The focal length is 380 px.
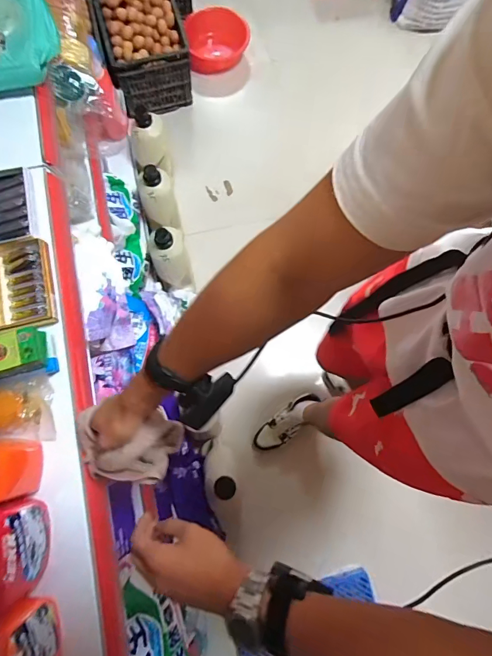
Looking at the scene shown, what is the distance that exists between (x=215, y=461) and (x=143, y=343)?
0.422 m

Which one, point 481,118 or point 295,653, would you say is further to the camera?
point 295,653

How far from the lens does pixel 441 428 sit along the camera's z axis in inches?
19.45

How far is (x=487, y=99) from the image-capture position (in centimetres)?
16.7

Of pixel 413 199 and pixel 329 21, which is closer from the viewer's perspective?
pixel 413 199

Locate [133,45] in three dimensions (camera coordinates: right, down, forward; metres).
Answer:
(-0.467, -1.168, 1.580)

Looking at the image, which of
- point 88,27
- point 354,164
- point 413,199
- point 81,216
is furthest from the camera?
point 88,27

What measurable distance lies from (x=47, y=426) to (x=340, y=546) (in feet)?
3.356

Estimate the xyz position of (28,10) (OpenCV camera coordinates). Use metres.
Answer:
(-0.404, -0.590, 0.706)

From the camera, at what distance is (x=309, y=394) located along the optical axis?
1.373 meters

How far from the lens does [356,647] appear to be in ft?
1.006

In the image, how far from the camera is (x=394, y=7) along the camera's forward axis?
2.038 m

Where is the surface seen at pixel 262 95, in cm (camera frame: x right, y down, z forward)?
(8.6, -119.8, 198.0)

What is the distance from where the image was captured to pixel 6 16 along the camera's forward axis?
0.698m

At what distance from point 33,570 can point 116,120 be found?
1.523m

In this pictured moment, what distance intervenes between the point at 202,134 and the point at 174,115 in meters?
0.165

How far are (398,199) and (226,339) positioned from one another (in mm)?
191

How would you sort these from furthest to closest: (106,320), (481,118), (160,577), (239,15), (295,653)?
(239,15), (106,320), (160,577), (295,653), (481,118)

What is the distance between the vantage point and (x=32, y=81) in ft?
2.231

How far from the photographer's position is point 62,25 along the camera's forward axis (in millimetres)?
886

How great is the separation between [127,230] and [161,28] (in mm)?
1005

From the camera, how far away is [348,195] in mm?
226
